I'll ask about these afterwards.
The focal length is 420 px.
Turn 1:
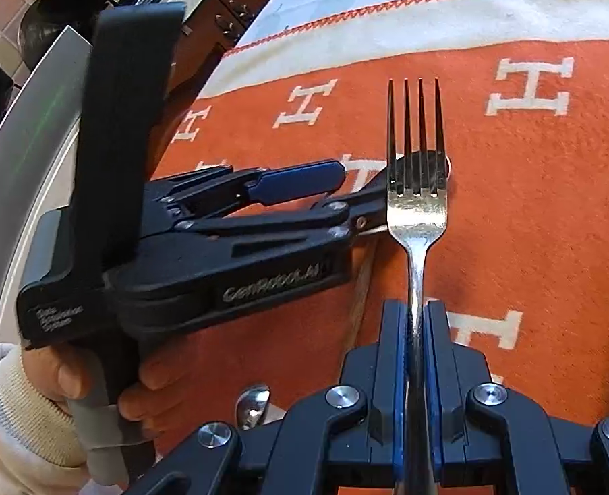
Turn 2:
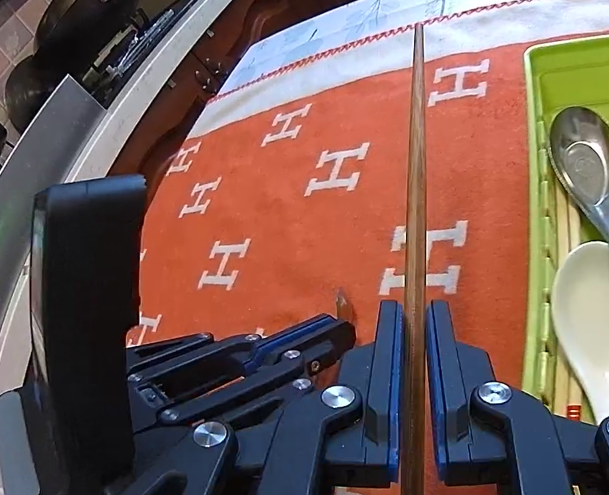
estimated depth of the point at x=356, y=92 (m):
0.35
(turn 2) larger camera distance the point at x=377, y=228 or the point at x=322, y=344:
point at x=377, y=228
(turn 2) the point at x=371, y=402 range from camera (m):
0.08
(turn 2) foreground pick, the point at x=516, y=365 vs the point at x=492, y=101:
point at x=516, y=365
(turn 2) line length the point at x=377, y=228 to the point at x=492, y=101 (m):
0.12
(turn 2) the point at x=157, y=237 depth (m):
0.44
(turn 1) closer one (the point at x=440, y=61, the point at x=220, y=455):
point at x=220, y=455
